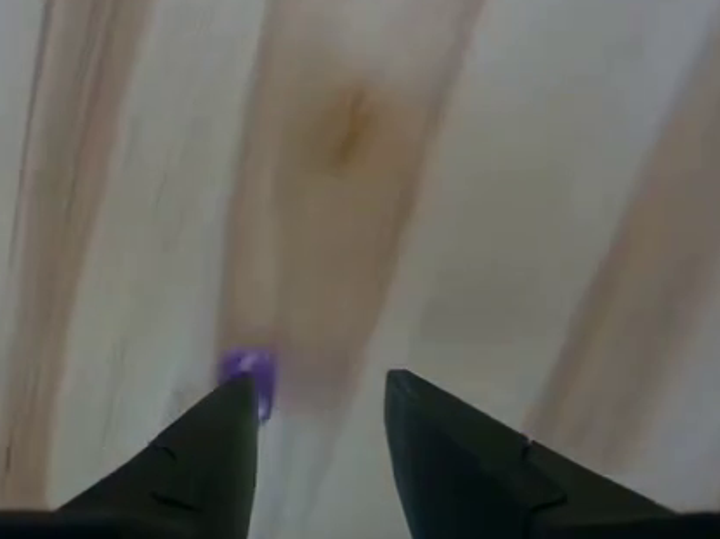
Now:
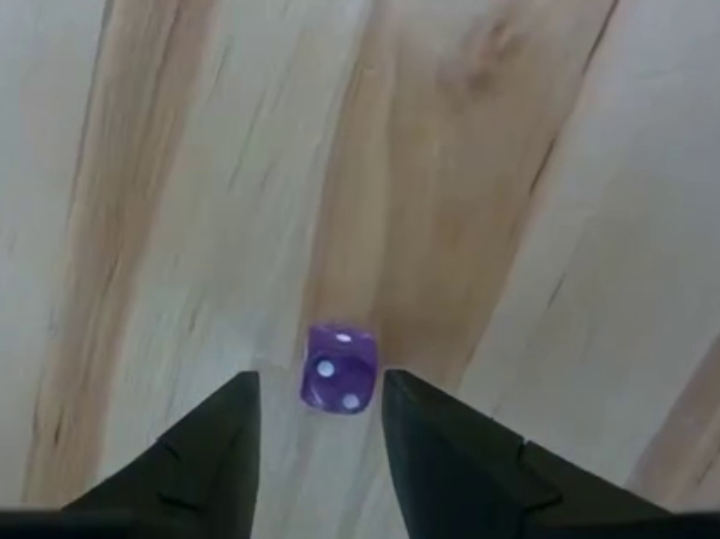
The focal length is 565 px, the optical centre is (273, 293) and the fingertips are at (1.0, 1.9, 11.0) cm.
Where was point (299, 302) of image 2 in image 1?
[213, 334]
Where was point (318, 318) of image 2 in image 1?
[229, 345]
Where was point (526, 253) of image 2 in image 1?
[396, 290]
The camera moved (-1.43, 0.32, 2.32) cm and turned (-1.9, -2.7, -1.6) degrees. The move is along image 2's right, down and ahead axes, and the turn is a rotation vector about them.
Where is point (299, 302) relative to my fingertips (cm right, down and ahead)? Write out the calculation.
In image 1: (213, 334)
Lens distortion: small
With the camera's turn undone = (213, 334) rotated by (1.9, 2.7, 1.6) degrees = (239, 314)
Shift in x = 239 − 299 = -60 px
Pixels from centre = 239 − 273 = -34 px
Depth = (focal length × move right − pixels from centre × move ahead) ÷ shift = (565 × (-1.43) − (-34) × 2.32) ÷ (-60) = (-807.95 − (-78.88)) ÷ (-60) = -729.07 ÷ (-60) = 12.2 cm
Right of the camera = (x − centre x) × depth ÷ focal length = (299 − 273) × 12.2 ÷ 565 = 0.6 cm
Down from the camera = (y − centre y) × depth ÷ focal length = (302 − 293) × 12.2 ÷ 565 = 0.2 cm
From the fingertips = (right, down, depth) − fingertips = (0.6, 0.2, 12.2) − (1.0, 1.9, 11.0) = (-0.4, -1.7, 1.2) cm
Between the fingers? no
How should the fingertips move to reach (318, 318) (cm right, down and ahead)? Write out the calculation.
In image 1: (229, 345)
Lens distortion: small
With the camera's turn undone = (229, 345) rotated by (1.9, 2.7, 1.6) degrees = (255, 325)
Shift in x = 255 − 318 = -63 px
Pixels from centre = 255 − 273 = -18 px
Depth = (focal length × move right − pixels from centre × move ahead) ÷ shift = (565 × (-1.43) − (-18) × 2.32) ÷ (-63) = (-807.95 − (-41.76)) ÷ (-63) = -766.19 ÷ (-63) = 12.2 cm
Right of the camera = (x − centre x) × depth ÷ focal length = (318 − 273) × 12.2 ÷ 565 = 1.0 cm
Down from the camera = (y − centre y) × depth ÷ focal length = (318 − 293) × 12.2 ÷ 565 = 0.5 cm
From the fingertips = (right, down, depth) − fingertips = (1.0, 0.5, 12.2) − (1.0, 1.9, 11.0) = (0.0, -1.4, 1.2) cm
Between the fingers? no
